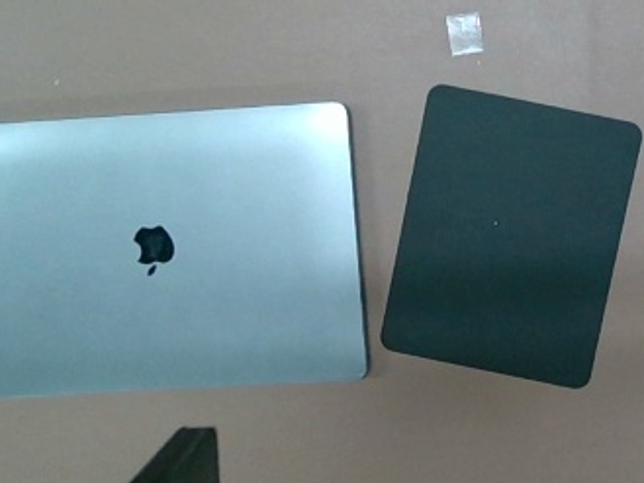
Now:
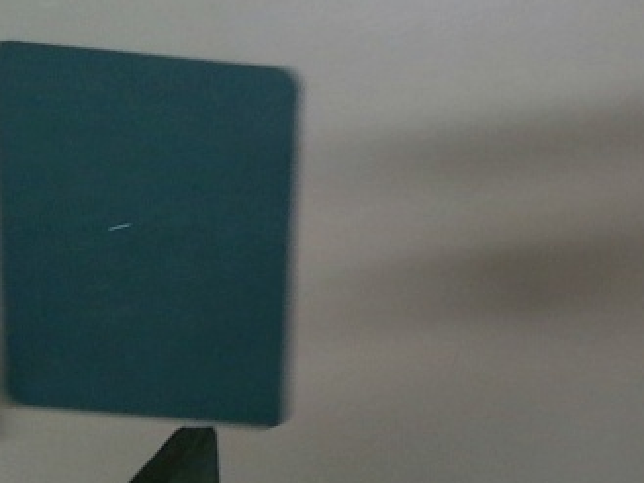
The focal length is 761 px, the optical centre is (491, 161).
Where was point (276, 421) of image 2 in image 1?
[581, 385]
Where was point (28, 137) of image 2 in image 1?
[444, 154]
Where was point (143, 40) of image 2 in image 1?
[538, 94]
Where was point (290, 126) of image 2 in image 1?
[630, 164]
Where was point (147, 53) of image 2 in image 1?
[539, 104]
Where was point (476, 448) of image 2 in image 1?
out of view
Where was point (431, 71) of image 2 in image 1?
out of view
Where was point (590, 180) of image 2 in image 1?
out of view
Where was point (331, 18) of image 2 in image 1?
out of view
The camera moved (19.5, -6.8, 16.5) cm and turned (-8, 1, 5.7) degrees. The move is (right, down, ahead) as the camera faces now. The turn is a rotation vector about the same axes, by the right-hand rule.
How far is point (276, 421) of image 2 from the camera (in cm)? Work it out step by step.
Match in image 1: (581, 385)
Lens distortion: small
Without the rotation = (581, 385) rotated by (8, -1, -5.7) degrees = (581, 264)
Shift in x = 581 - 276 = 305 px
Pixels from centre = 581 - 491 = 90 px
Depth = (focal length * move right - pixels from centre * move ahead) / shift = (761 * 19.5 - 90 * 16.5) / 305 = (14839.5 - 1485) / 305 = 13354.5 / 305 = 43.8 cm
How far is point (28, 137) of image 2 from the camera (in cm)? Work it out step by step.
Match in image 1: (444, 154)
Lens distortion: small
Without the rotation = (444, 154) rotated by (8, -1, -5.7) degrees = (424, 52)
Shift in x = 424 - 28 = 396 px
Pixels from centre = 424 - 491 = -67 px
Depth = (focal length * move right - pixels from centre * move ahead) / shift = (761 * 19.5 - (-67) * 16.5) / 396 = (14839.5 - (-1105.5)) / 396 = 15945 / 396 = 40.3 cm
